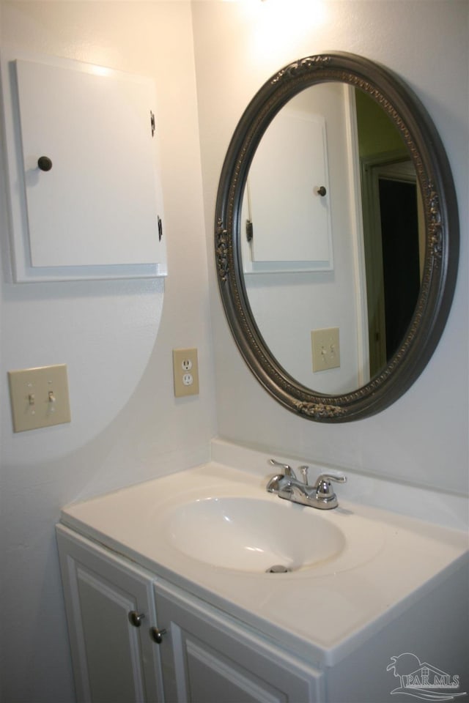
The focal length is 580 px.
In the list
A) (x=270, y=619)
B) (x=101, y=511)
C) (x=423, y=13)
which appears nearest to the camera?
(x=270, y=619)

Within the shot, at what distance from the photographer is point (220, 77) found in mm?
1402

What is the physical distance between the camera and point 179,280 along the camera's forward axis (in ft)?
4.75

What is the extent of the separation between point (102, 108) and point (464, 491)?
1069 mm

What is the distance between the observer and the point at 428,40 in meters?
0.98

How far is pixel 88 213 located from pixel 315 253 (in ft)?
1.63

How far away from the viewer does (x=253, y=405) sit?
1.42 metres

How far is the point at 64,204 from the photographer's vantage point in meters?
1.21

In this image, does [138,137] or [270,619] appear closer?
[270,619]

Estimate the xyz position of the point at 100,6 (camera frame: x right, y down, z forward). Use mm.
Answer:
(-298, -769, 1285)

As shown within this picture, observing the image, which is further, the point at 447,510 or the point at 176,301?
the point at 176,301

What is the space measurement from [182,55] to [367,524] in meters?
1.19

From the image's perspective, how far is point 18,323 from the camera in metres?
1.19

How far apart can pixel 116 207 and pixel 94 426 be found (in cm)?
50

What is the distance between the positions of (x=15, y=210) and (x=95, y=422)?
0.49 metres

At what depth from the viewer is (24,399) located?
1.19 metres

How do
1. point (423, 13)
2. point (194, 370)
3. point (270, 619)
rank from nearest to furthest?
1. point (270, 619)
2. point (423, 13)
3. point (194, 370)

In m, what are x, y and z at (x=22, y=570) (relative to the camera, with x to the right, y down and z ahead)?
(-0.45, 0.47, 1.23)

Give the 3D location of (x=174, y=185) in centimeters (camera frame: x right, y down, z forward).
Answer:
(-15, -41, 143)

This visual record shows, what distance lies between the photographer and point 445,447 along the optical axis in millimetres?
1027

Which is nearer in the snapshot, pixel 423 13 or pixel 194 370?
pixel 423 13

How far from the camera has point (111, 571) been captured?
1.11 m

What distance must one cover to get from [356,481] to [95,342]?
0.64 metres
